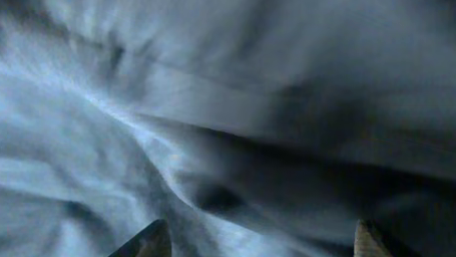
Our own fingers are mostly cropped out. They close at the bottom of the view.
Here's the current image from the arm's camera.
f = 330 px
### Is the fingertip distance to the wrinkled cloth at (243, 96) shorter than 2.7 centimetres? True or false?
False.

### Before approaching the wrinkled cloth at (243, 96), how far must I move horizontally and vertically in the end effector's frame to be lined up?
Left 0.7 centimetres, up 2.9 centimetres.

